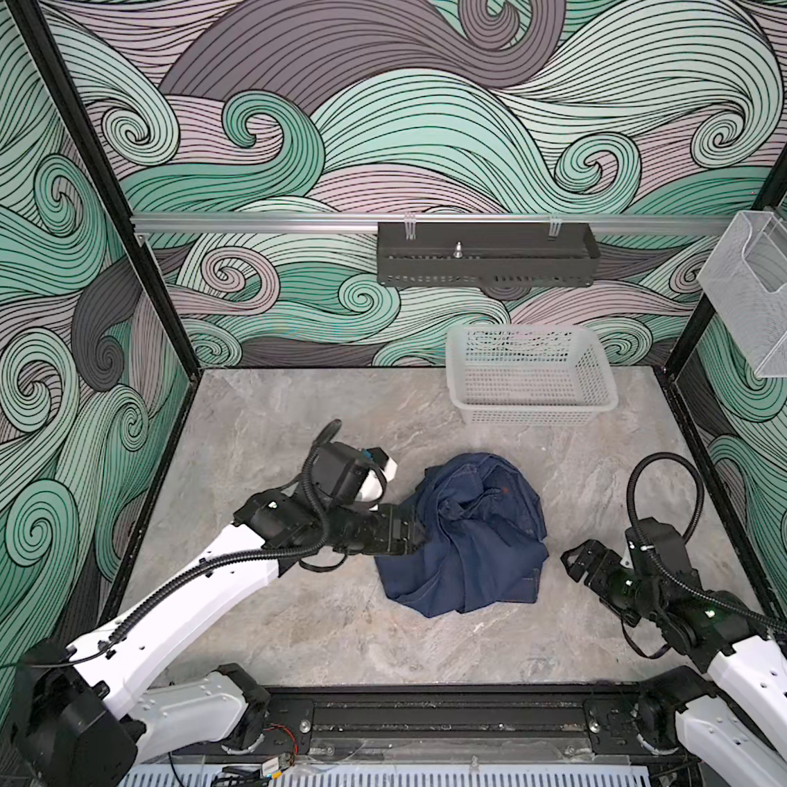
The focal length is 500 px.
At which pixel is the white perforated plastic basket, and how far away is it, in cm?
(498, 374), 123.9 cm
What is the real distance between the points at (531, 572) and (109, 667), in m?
0.65
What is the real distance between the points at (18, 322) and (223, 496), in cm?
45.8
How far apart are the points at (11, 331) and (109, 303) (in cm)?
25.3
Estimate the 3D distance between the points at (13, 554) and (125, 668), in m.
0.45
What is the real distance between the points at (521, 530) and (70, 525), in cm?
77.0
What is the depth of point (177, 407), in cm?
122.4
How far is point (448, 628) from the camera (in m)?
0.85
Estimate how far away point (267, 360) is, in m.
1.28
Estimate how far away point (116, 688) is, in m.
0.40
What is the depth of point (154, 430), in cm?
111.4
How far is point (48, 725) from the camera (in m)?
0.42
